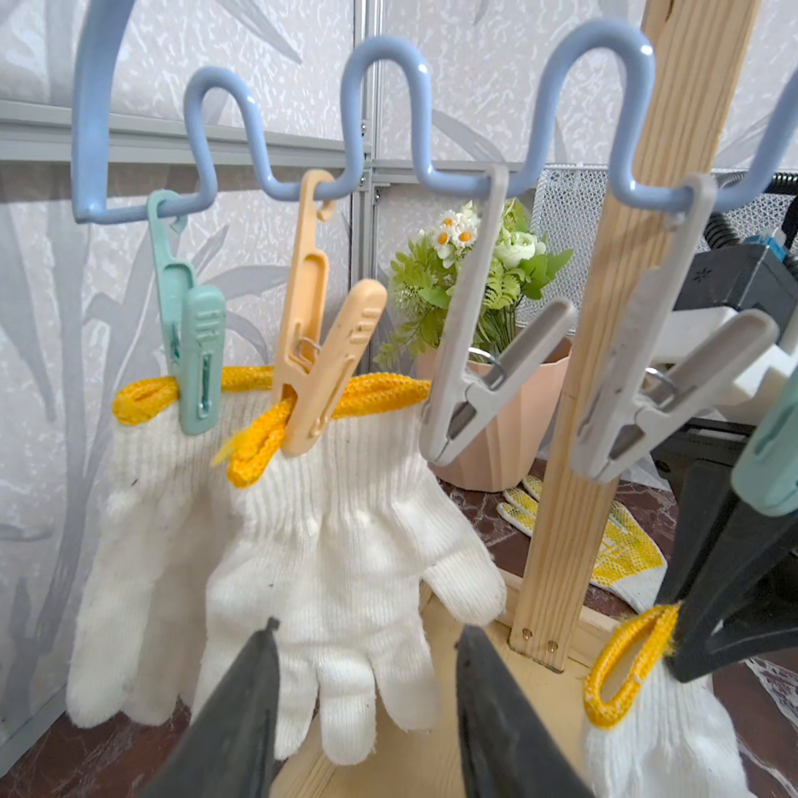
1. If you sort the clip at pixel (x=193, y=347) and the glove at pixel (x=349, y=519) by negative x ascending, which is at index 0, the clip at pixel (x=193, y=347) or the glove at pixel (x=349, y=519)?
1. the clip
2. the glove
2
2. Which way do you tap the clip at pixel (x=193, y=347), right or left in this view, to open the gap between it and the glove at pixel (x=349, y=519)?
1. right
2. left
2
